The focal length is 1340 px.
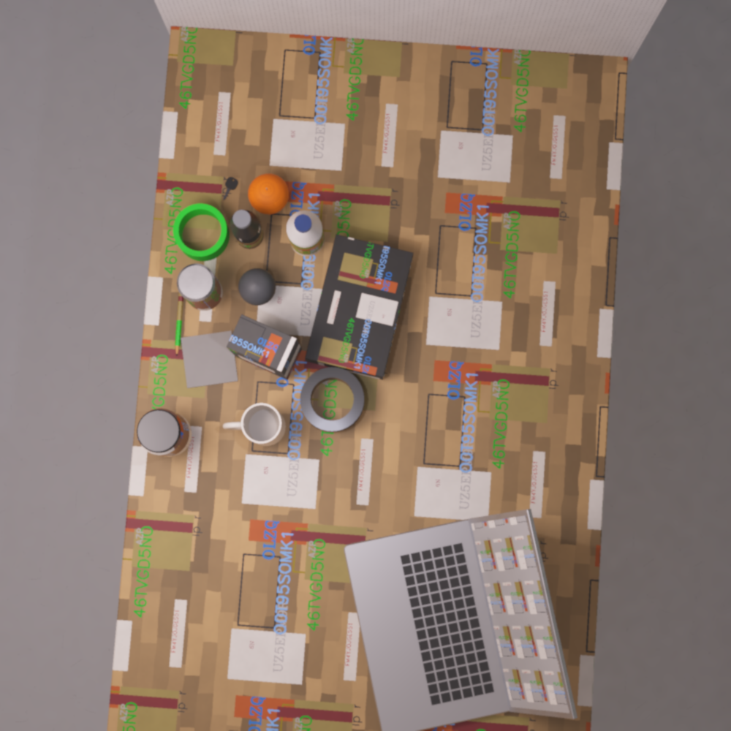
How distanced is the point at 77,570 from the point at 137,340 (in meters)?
0.58

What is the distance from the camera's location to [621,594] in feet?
10.60

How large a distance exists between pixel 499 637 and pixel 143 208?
1546 mm

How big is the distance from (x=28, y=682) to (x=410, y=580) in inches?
51.28

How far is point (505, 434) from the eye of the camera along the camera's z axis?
2.39m

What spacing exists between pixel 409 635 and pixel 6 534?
4.336 feet

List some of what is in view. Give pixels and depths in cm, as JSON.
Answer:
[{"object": "can", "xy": [199, 286], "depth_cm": 229.7}, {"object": "ball", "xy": [256, 286], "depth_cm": 235.3}]

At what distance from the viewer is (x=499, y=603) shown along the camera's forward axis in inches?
90.67

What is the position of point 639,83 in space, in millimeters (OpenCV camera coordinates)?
(686, -706, 3358)

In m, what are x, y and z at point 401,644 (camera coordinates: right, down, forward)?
(0.063, 0.487, 2.342)

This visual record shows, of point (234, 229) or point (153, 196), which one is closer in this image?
point (234, 229)

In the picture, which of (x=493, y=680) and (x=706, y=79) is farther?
(x=706, y=79)

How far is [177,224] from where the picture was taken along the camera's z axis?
2.38 m

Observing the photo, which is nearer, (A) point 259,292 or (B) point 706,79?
(A) point 259,292

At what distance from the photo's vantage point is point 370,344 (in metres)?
2.35

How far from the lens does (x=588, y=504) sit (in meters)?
2.38

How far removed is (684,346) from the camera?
329.1cm

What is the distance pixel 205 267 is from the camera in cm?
230.1
